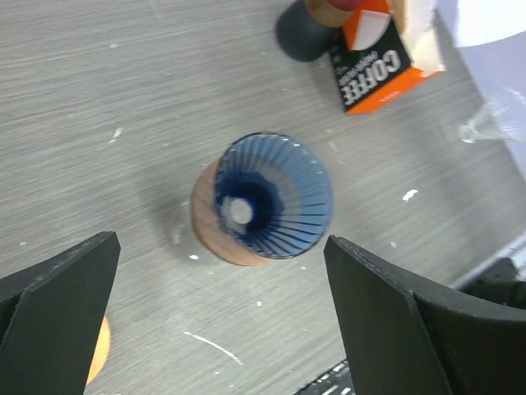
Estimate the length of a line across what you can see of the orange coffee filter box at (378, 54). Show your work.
True span ≈ 14.7 cm
Edge pixels: (332, 61), (438, 47)
Span in pixels = √((438 − 332)² + (61 − 47)²) = 107 px
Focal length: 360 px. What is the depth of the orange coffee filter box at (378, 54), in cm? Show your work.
Distance = focal length × true span ÷ span in pixels = 360 × 14.7 ÷ 107 = 49.5 cm
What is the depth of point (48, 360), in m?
0.092
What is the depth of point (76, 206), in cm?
39.9
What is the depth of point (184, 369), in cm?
39.7
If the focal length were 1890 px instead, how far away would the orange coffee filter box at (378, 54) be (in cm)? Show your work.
Distance = focal length × true span ÷ span in pixels = 1890 × 14.7 ÷ 107 = 259.7 cm
